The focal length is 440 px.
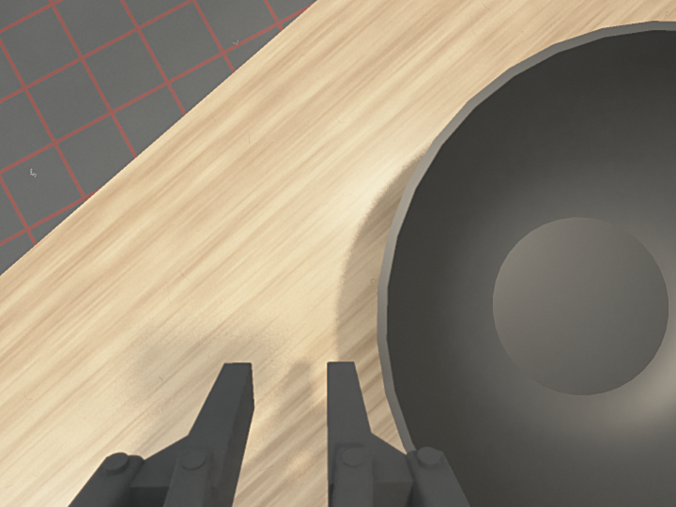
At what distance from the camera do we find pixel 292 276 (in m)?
0.20

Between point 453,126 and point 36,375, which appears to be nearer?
point 453,126

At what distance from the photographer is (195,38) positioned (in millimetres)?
199

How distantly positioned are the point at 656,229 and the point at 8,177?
28.5 centimetres

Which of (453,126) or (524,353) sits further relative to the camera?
(524,353)

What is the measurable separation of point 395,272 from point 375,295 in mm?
48

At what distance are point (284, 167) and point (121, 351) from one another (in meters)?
0.11

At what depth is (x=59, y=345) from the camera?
0.631 feet

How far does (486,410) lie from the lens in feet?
0.59

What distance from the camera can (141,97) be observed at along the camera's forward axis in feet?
0.65

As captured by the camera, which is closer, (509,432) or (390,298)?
(390,298)

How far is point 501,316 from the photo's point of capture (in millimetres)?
191

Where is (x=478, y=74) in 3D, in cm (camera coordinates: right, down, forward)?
(6.3, -8.1, 20.0)

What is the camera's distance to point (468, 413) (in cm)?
17.5

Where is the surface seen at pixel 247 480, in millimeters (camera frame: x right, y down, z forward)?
(-39, 98, 191)

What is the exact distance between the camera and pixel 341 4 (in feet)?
0.66

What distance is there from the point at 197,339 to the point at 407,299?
0.10 m
